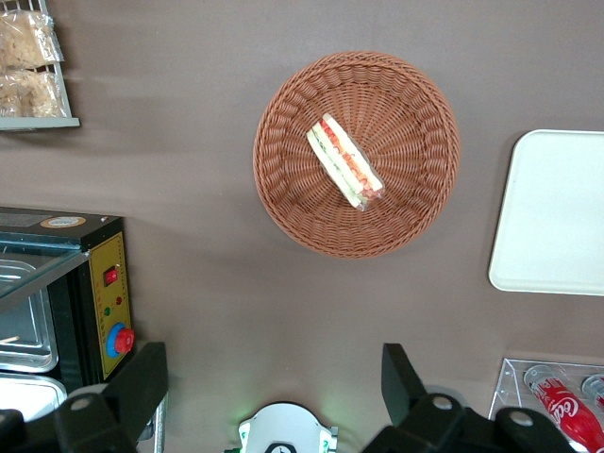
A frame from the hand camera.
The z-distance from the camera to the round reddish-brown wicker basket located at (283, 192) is 575 mm.
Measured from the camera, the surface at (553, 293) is 624 mm away.
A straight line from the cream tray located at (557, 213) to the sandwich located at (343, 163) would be 372 mm long.
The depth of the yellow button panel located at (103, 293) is 570 mm.
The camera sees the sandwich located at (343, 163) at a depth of 484 mm.
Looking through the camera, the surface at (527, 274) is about 617 mm away.
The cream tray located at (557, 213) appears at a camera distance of 583 mm.
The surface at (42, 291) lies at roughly 536 mm from the camera.
